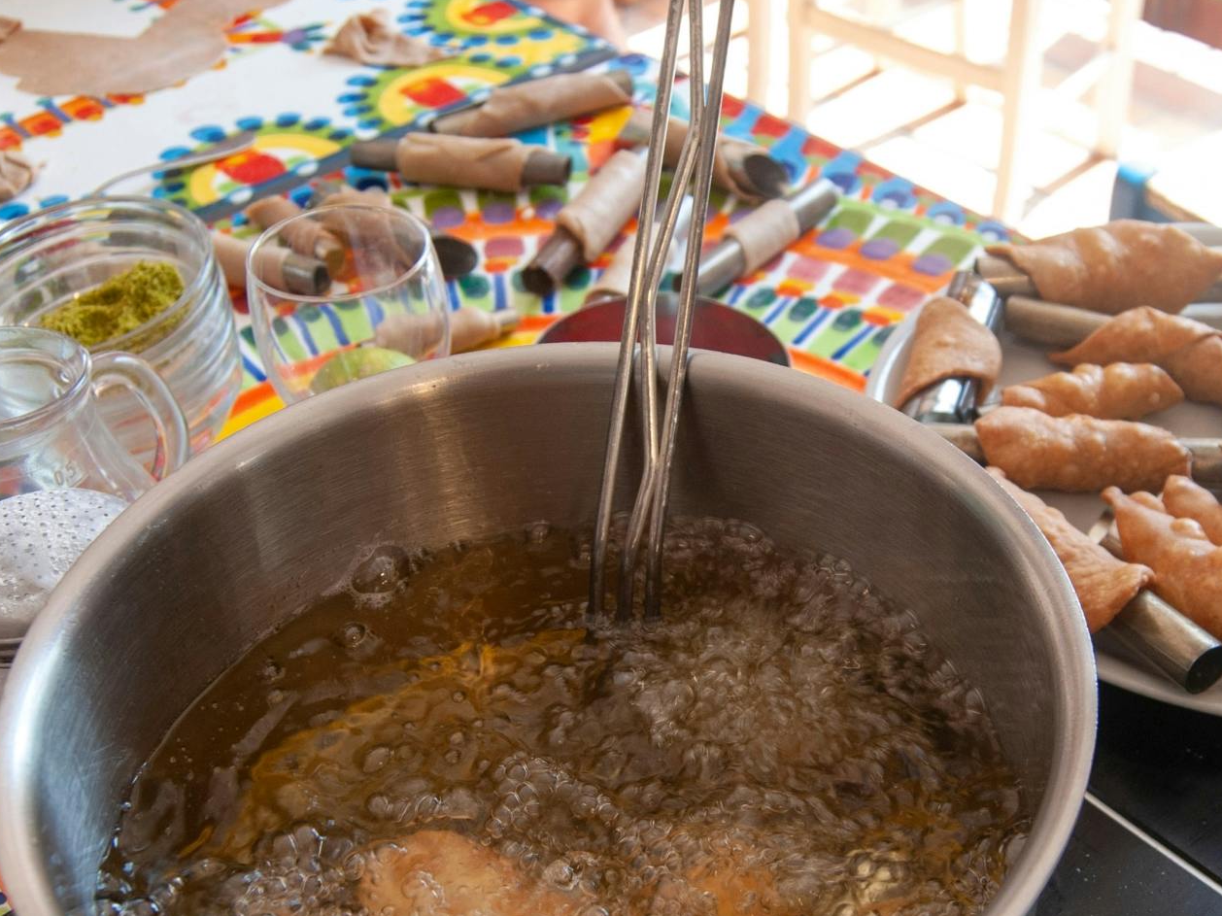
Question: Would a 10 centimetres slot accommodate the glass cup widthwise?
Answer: Yes

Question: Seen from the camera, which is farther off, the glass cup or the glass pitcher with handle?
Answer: The glass cup

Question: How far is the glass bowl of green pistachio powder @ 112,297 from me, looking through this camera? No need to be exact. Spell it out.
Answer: Sixty-nine centimetres

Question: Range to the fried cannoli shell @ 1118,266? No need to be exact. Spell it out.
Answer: Seventy centimetres

